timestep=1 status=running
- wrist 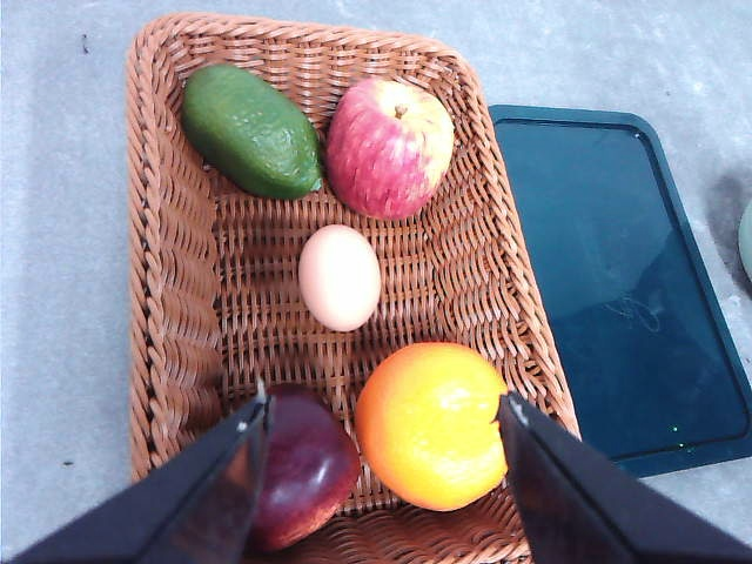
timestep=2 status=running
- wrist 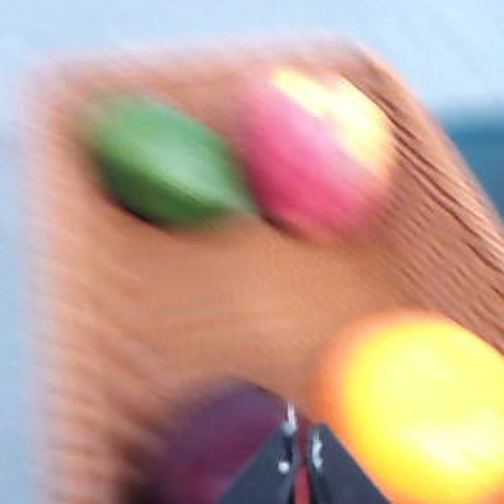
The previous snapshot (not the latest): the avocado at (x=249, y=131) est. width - 0.054m
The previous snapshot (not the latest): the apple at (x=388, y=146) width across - 0.068m
